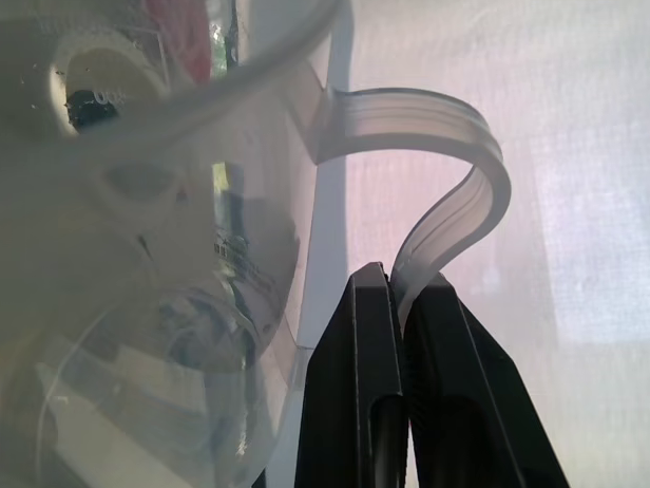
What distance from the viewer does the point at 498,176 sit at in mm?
75

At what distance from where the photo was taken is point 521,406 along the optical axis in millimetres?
62

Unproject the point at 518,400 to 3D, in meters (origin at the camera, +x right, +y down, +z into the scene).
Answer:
(0.029, 0.024, 0.063)

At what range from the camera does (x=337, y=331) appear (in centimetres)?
7.1

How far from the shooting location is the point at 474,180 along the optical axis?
74mm

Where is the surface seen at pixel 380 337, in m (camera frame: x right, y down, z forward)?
(0.009, 0.015, 0.068)

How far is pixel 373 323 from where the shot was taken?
0.070 m

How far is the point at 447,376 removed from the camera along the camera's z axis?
0.063 m

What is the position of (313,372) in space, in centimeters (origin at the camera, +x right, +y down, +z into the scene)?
(-0.2, 2.0, 6.7)

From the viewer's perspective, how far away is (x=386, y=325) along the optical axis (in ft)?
0.231

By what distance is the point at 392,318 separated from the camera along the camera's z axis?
7.2 centimetres

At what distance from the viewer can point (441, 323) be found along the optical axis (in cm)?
7.1
